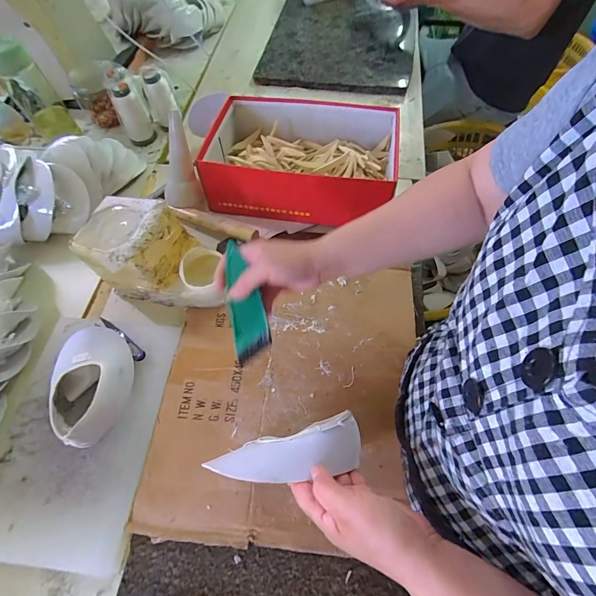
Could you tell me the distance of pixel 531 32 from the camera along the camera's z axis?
2.694 feet

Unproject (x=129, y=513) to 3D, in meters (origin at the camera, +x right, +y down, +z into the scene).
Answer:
(-0.198, 0.253, 0.408)

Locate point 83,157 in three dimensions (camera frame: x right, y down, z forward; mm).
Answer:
(-389, -254, 630)

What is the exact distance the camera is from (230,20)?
3.577ft

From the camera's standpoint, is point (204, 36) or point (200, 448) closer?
point (200, 448)

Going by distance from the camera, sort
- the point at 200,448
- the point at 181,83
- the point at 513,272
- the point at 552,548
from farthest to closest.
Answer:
1. the point at 181,83
2. the point at 200,448
3. the point at 513,272
4. the point at 552,548

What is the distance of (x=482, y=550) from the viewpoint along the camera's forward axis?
11.27 inches

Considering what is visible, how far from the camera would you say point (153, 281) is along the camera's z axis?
49.6 centimetres

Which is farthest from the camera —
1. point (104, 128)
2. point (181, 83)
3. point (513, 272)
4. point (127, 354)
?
point (181, 83)

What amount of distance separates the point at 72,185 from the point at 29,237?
0.12 metres

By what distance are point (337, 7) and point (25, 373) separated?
1.21 meters

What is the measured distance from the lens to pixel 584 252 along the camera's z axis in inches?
7.64

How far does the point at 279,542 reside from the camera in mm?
384

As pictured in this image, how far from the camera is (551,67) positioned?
100.3 cm

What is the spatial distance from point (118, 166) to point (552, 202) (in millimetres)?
740

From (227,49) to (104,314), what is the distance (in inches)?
33.63

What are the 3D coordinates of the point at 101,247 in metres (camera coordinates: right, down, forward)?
(-0.267, -0.069, 0.472)

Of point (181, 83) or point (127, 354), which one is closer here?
point (127, 354)

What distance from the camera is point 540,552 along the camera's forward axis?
19.3cm

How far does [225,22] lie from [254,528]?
1.31m

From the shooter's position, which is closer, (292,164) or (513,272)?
(513,272)

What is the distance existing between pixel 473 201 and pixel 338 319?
232 mm

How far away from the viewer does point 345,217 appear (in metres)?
0.60
